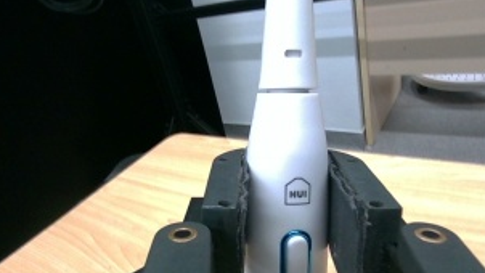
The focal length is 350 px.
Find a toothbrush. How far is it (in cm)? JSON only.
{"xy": [288, 206], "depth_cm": 9.1}
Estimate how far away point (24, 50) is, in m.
1.015
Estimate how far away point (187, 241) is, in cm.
6.8
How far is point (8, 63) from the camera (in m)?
0.983
